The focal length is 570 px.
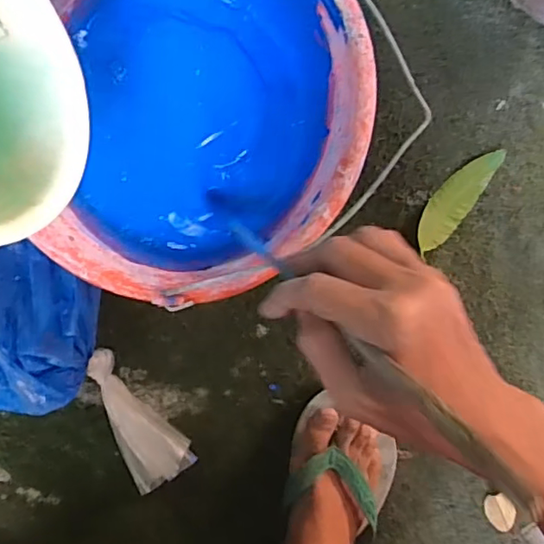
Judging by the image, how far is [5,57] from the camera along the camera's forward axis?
29.1cm

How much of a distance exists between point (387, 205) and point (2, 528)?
1.567 ft

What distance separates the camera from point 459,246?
52.4 cm

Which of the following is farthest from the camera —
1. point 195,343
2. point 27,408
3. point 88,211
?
point 195,343

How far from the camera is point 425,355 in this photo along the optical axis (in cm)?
24.4

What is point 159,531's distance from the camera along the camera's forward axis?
1.840ft

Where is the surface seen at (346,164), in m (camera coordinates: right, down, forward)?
(0.047, -0.067, 0.354)

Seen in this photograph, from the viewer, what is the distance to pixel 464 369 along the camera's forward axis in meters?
0.26

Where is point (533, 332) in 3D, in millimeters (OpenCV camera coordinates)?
(253, 59, 549)

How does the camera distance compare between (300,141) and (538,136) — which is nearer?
(300,141)

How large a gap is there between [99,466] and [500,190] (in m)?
0.45

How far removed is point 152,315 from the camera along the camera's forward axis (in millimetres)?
516

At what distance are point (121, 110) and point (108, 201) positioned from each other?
2.65 inches

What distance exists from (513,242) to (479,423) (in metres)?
0.32

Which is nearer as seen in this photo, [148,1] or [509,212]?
[148,1]

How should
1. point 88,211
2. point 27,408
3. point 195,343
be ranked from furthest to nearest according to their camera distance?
point 195,343 → point 27,408 → point 88,211

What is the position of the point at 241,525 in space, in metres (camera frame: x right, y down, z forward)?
(-0.031, 0.253, 0.566)

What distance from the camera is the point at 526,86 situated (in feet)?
1.65

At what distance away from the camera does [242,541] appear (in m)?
0.57

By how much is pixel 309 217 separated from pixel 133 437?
26.9 cm

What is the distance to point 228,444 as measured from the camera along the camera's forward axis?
54.4cm

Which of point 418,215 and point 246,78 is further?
point 418,215

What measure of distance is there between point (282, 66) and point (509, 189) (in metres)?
0.24
